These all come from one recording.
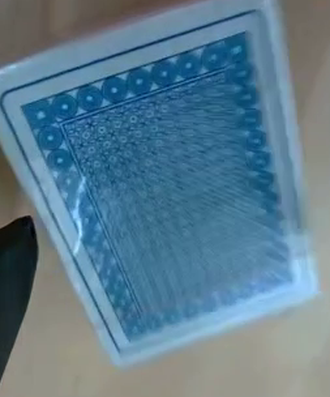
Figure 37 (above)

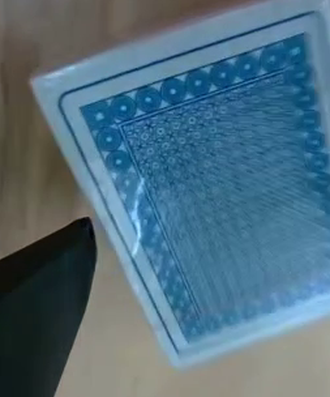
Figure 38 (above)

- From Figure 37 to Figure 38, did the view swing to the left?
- Yes
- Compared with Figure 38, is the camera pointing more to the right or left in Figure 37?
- Right
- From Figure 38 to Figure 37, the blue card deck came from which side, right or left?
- Right
